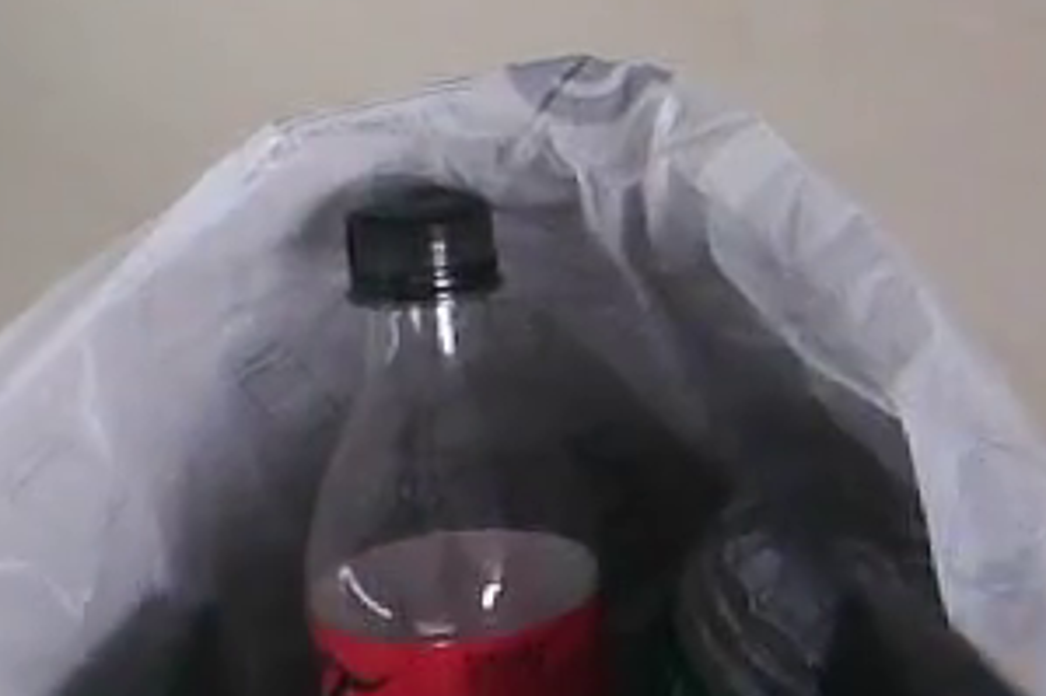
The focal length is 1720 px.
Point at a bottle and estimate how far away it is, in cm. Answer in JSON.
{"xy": [449, 550], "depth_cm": 35.1}
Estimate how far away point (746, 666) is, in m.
0.35
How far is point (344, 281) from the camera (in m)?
0.38
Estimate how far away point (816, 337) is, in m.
0.29
